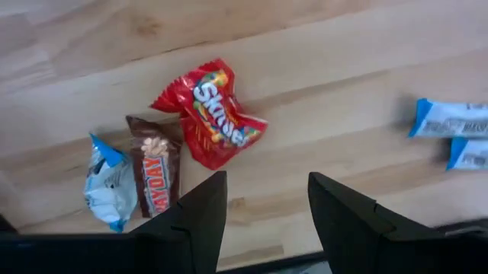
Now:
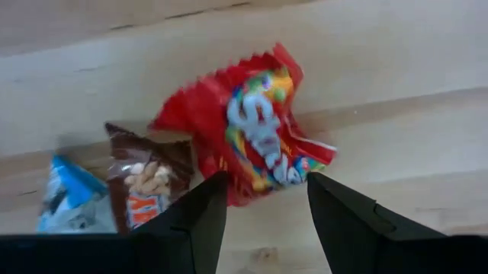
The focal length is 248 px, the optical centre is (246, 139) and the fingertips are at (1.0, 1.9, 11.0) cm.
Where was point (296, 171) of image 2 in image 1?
[239, 132]
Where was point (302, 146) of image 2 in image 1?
[243, 119]
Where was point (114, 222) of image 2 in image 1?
[134, 178]
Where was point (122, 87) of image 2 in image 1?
[135, 92]
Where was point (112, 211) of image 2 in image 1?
[133, 170]
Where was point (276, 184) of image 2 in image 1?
[226, 138]
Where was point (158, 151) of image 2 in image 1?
[159, 130]
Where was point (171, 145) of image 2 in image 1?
[167, 126]
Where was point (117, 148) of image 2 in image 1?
[134, 130]
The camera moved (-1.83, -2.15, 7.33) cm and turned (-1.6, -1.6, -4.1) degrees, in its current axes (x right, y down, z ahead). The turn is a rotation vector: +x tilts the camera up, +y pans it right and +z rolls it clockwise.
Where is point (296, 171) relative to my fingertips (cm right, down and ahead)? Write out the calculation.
In image 1: (239, 132)
Lens distortion: small
Corrected for the turn = (239, 132) rotated by (1.6, 1.6, 4.1) degrees = (247, 125)
Disparity in x = 247 - 296 = -49 px
Pixels from centre = 247 - 246 = 1 px
Depth = (focal length × move right - pixels from centre × move ahead) / disparity = (248 × (-1.83) - 1 × 7.33) / (-49) = (-453.84 - 7.33) / (-49) = -461.17 / (-49) = 9.4 cm
Right of the camera = (x - centre x) × depth / focal length = (296 - 246) × 9.4 / 248 = 1.9 cm
Down from the camera = (y - centre y) × depth / focal length = (171 - 139) × 9.4 / 248 = 1.2 cm
Offset = (right, down, depth) - fingertips = (1.9, 1.2, 9.4) - (1.0, 1.9, 11.0) = (0.9, -0.7, -1.6) cm
Between the fingers? maybe
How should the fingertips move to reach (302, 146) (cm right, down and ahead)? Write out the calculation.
In image 1: (243, 119)
Lens distortion: small
Corrected for the turn = (243, 119) rotated by (1.6, 1.6, 4.1) degrees = (252, 112)
Disparity in x = 252 - 302 = -50 px
Pixels from centre = 252 - 246 = 6 px
Depth = (focal length × move right - pixels from centre × move ahead) / disparity = (248 × (-1.83) - 6 × 7.33) / (-50) = (-453.84 - 43.98) / (-50) = -497.82 / (-50) = 10.0 cm
Right of the camera = (x - centre x) × depth / focal length = (302 - 246) × 10.0 / 248 = 2.3 cm
Down from the camera = (y - centre y) × depth / focal length = (146 - 139) × 10.0 / 248 = 0.3 cm
Offset = (right, down, depth) - fingertips = (2.3, 0.3, 10.0) - (1.0, 1.9, 11.0) = (1.3, -1.6, -1.0) cm
Between the fingers? no
